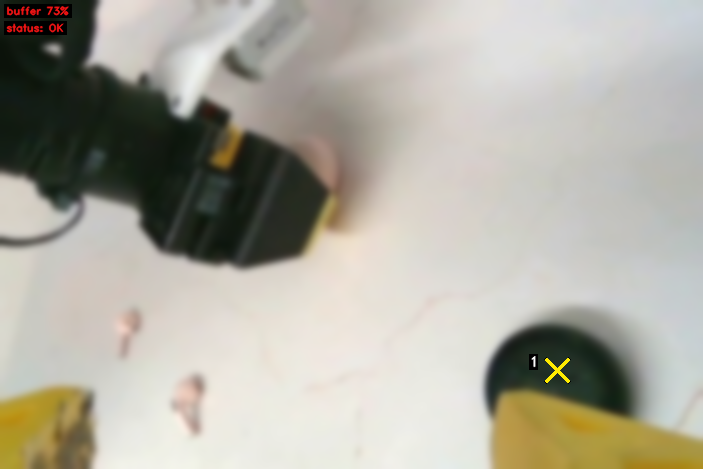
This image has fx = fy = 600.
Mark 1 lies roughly 14.8 cm from the fingertips.
